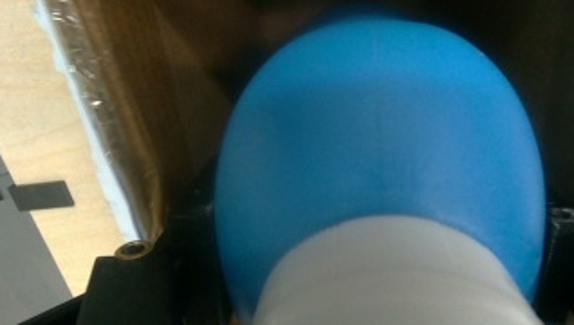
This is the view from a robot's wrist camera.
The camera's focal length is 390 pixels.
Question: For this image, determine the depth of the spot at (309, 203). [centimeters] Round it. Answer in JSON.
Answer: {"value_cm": 7}

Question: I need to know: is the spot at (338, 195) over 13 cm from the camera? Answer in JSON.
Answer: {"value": false}

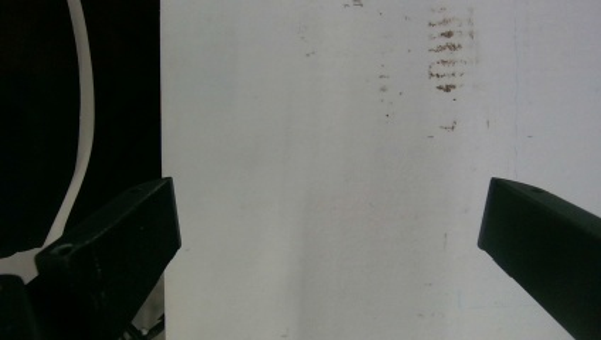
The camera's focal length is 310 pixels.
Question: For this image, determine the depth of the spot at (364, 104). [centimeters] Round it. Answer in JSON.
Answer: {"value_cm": 26}

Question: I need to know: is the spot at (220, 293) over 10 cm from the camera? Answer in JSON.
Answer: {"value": true}

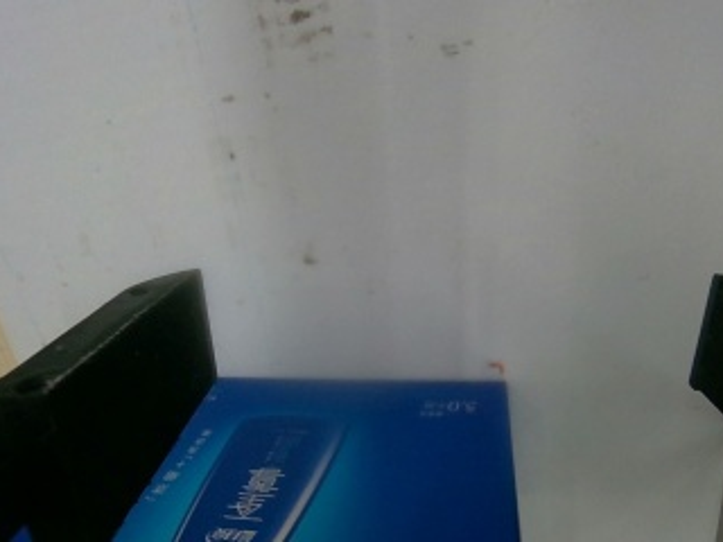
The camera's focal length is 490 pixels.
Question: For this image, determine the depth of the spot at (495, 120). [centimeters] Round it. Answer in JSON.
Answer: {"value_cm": 25}

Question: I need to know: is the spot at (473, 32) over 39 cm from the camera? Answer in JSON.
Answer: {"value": false}

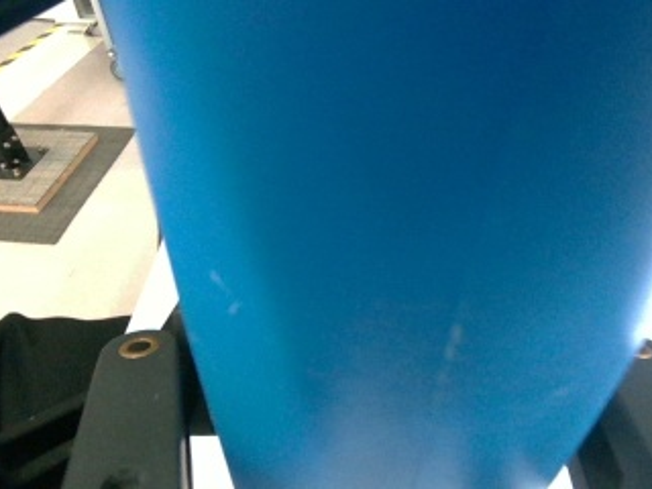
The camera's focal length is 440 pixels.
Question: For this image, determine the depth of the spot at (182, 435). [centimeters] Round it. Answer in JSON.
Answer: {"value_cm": 6}

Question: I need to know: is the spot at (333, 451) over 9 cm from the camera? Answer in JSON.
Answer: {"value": false}

